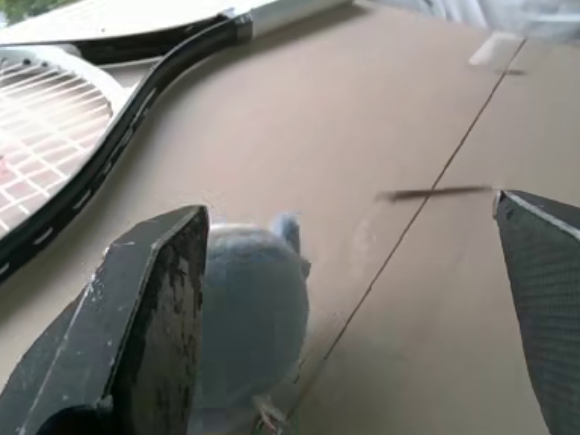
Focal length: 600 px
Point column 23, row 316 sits 0.246 meters from the camera.
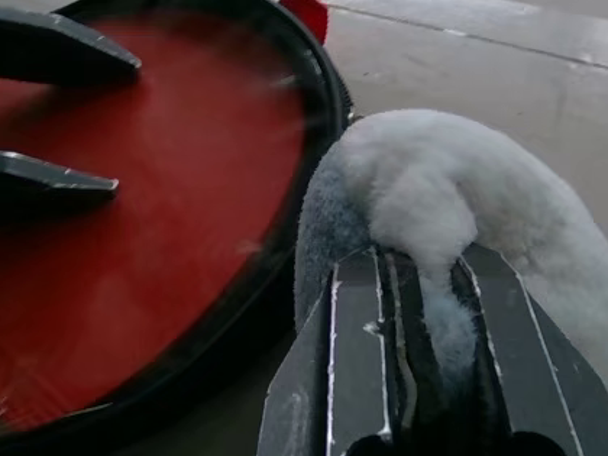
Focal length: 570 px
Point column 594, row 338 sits 0.087 meters from the camera.
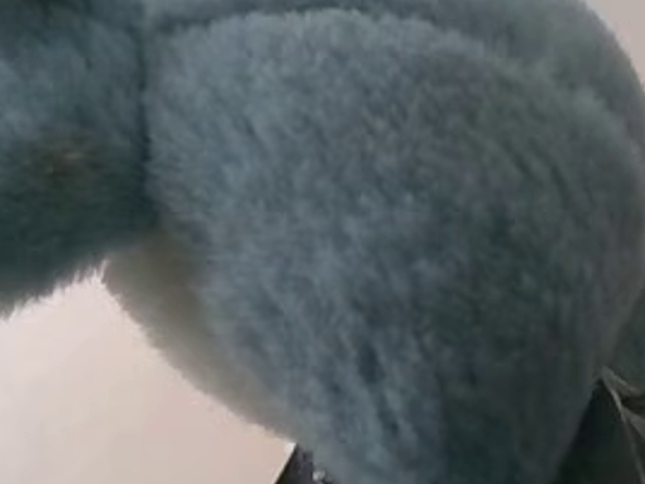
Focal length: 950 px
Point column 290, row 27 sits 0.071 meters from the camera.
